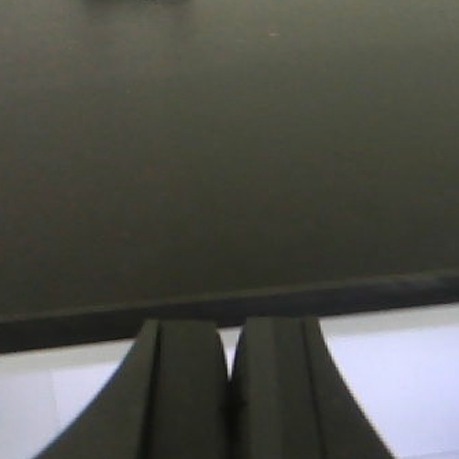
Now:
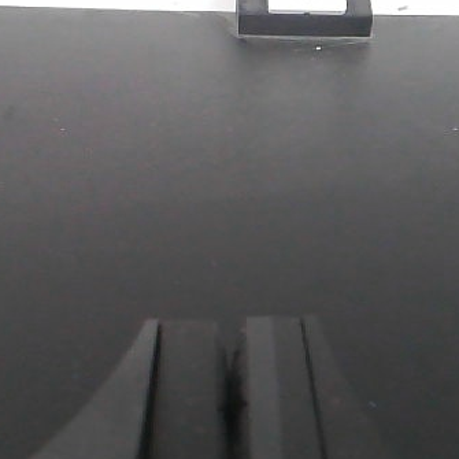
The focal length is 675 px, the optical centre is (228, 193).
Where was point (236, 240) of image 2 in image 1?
[71, 110]
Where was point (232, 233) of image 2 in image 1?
[68, 107]
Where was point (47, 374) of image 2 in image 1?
out of view
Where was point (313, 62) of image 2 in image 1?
[147, 5]
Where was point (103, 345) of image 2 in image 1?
out of view
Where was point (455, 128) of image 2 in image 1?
[244, 39]
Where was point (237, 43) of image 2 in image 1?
out of view
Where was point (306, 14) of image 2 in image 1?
out of view
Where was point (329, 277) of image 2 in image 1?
[137, 124]
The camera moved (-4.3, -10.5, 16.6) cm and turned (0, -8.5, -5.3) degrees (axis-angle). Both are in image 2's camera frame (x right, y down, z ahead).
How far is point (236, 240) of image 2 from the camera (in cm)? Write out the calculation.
Match in image 1: (71, 110)
Lens distortion: small
With the camera's turn undone = (71, 110) rotated by (0, 8.5, 5.3) degrees = (182, 103)
Parallax in y = 103 - 240 = -137 px
Pixels from centre = 103 - 193 = -90 px
Depth = (focal length * move down - pixels from centre * move ahead) / parallax = (675 * (-10.5) - (-90) * 16.6) / (-137) = (-7087.5 - (-1494)) / (-137) = -5593.5 / (-137) = 40.8 cm
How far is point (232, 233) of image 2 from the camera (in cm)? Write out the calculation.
Match in image 1: (68, 107)
Lens distortion: small
With the camera's turn undone = (68, 107) rotated by (0, 8.5, 5.3) degrees = (179, 99)
Parallax in y = 99 - 233 = -134 px
Pixels from centre = 99 - 193 = -94 px
Depth = (focal length * move down - pixels from centre * move ahead) / parallax = (675 * (-10.5) - (-94) * 16.6) / (-134) = (-7087.5 - (-1560.4)) / (-134) = -5527.1 / (-134) = 41.2 cm
